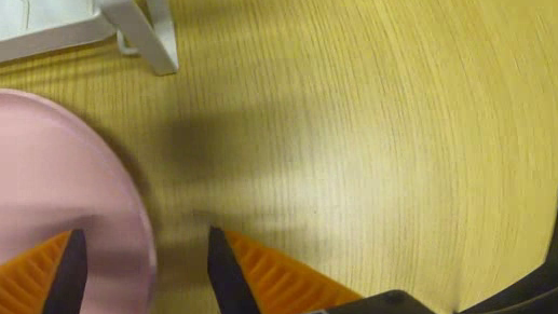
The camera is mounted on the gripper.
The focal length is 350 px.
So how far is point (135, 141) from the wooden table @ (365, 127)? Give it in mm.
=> 119
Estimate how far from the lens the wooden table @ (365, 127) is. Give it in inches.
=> 7.0
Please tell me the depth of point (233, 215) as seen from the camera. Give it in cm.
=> 17.2
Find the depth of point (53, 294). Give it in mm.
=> 85
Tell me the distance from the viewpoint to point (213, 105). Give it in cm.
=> 17.7
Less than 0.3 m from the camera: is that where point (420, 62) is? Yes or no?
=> Yes.
